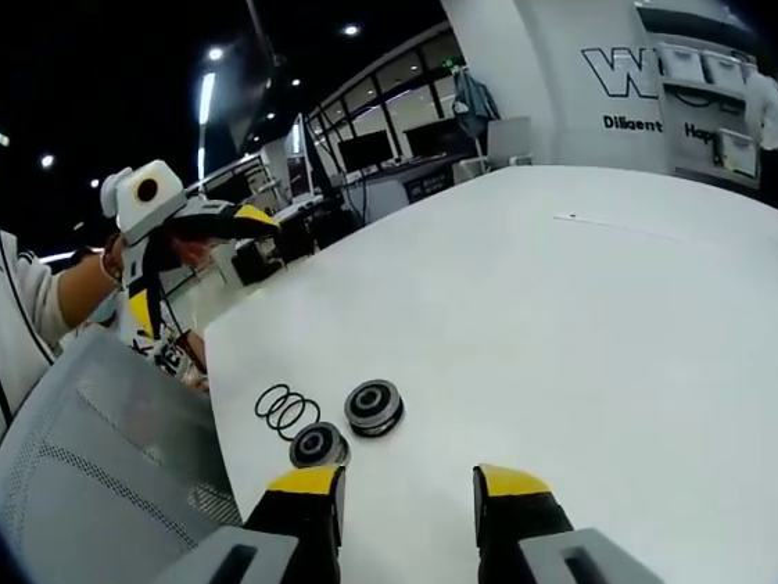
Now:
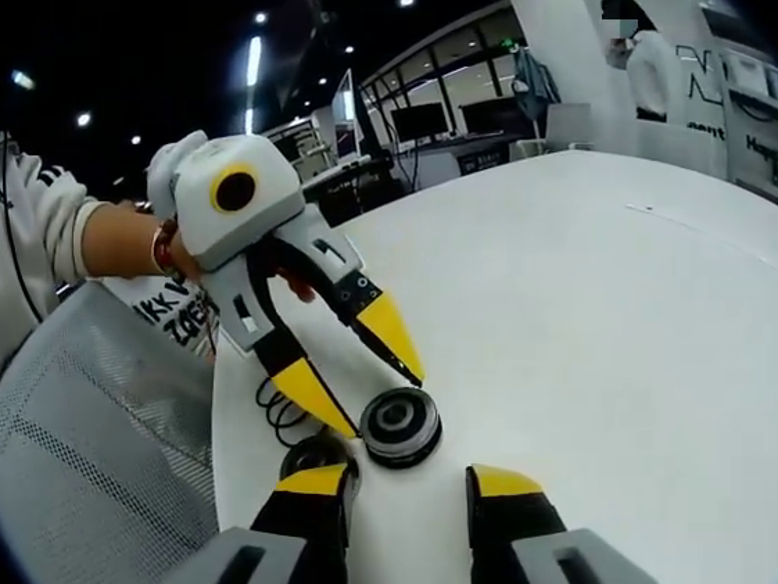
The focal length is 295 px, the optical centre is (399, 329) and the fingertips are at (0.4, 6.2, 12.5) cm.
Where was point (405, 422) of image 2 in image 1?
[376, 402]
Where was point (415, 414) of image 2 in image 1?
[382, 396]
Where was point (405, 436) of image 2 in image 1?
[376, 411]
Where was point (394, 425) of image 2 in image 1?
[368, 405]
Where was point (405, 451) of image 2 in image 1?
[378, 421]
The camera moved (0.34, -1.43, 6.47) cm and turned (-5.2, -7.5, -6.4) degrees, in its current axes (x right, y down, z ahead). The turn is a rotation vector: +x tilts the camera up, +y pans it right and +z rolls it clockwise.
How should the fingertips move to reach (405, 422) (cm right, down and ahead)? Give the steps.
Match in image 1: (376, 402)
Lens distortion: small
Without the rotation = (376, 402) rotated by (5.2, 7.5, 6.4) degrees = (408, 373)
Parallax in y = 373 - 422 = -49 px
Pixels from centre = 373 - 329 = 44 px
Depth = (focal length * move down - pixels from centre * move ahead) / parallax = (295 * (-1.43) - 44 * 6.47) / (-49) = (-421.85 - 284.68) / (-49) = -706.53 / (-49) = 14.4 cm
Right of the camera: about 0.3 cm
Down from the camera: about 4.7 cm
Offset = (right, down, depth) - fingertips = (0.3, 4.7, 14.4) - (0.4, 6.2, 12.5) = (-0.1, -1.5, 1.9) cm
Would closing now pinch that exact spot? no
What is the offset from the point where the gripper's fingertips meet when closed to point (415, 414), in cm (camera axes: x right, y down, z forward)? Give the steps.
Match in image 1: (382, 396)
Lens distortion: small
Without the rotation = (382, 396) rotated by (5.2, 7.5, 6.4) degrees = (415, 368)
Parallax in y = 368 - 414 = -46 px
Pixels from centre = 368 - 329 = 39 px
Depth = (focal length * move down - pixels from centre * move ahead) / parallax = (295 * (-1.43) - 39 * 6.47) / (-46) = (-421.85 - 252.33) / (-46) = -674.18 / (-46) = 14.7 cm
Right of the camera = (x - centre x) * depth / focal length = (415 - 399) * 14.7 / 295 = 0.8 cm
Down from the camera = (y - centre y) * depth / focal length = (414 - 329) * 14.7 / 295 = 4.2 cm
Offset = (right, down, depth) - fingertips = (0.8, 4.2, 14.7) - (0.4, 6.2, 12.5) = (0.4, -2.0, 2.2) cm
Would closing now pinch that exact spot? no
